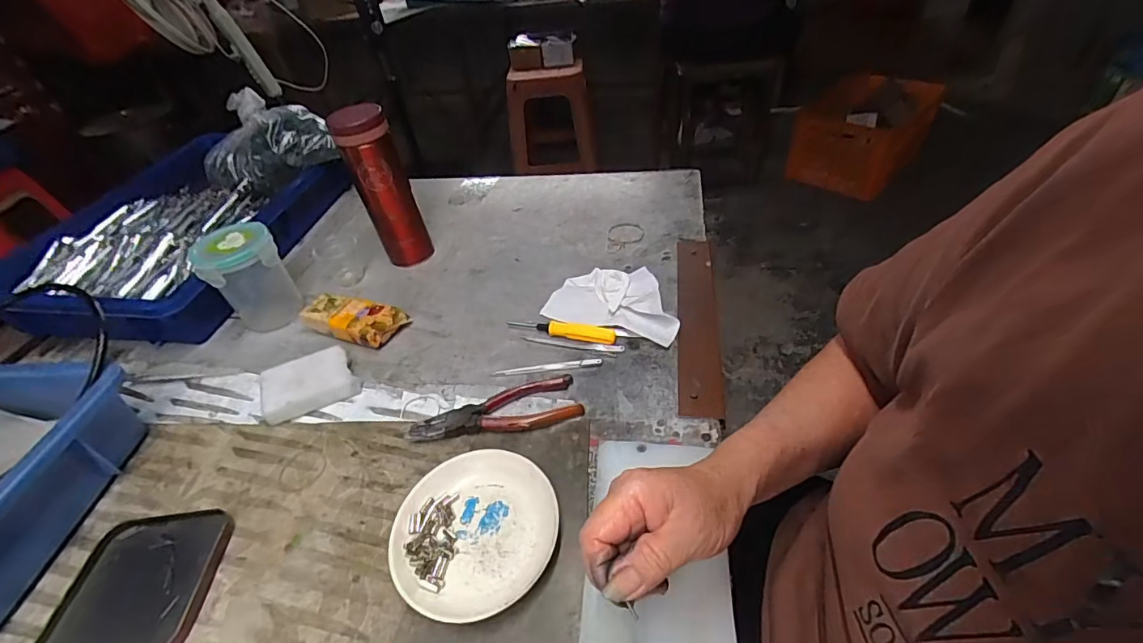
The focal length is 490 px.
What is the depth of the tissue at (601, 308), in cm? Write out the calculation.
Opposite edges: (551, 293), (680, 326)
Actual span parallel to the image plane ~ 14.4 cm
Apparent span = sqrt((680 - 551)**2 + (326 - 293)**2) = 133 px
Distance = focal length * actual span / apparent span = 490 * 14.4 / 133 = 53.1 cm
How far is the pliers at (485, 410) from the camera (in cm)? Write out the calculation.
Opposite edges: (409, 427), (569, 387)
Actual span parallel to the image plane ~ 14.9 cm
Apparent span = sqrt((569 - 409)**2 + (427 - 387)**2) = 165 px
Distance = focal length * actual span / apparent span = 490 * 14.9 / 165 = 44.2 cm
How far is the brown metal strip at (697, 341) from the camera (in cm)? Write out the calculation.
Opposite edges: (699, 241), (702, 418)
Actual span parallel to the image plane ~ 18.5 cm
Apparent span = sqrt((702 - 699)**2 + (418 - 241)**2) = 177 px
Distance = focal length * actual span / apparent span = 490 * 18.5 / 177 = 51.2 cm
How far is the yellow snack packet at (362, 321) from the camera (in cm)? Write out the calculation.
Opposite edges: (305, 307), (400, 330)
Actual span parallel to the image plane ~ 11.1 cm
Apparent span = sqrt((400 - 305)**2 + (330 - 307)**2) = 98 px
Distance = focal length * actual span / apparent span = 490 * 11.1 / 98 = 55.5 cm
